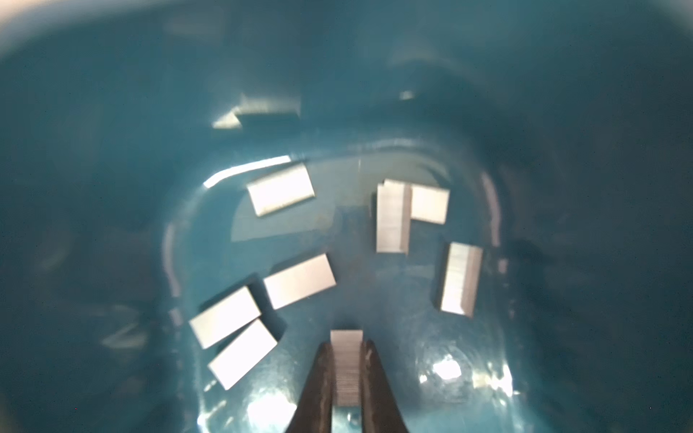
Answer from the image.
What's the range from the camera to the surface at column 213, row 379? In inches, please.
approx. 4.0 in
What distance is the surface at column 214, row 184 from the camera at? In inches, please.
approx. 4.0 in
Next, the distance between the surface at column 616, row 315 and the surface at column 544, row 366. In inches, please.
approx. 1.5 in
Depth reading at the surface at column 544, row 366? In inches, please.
approx. 3.6 in
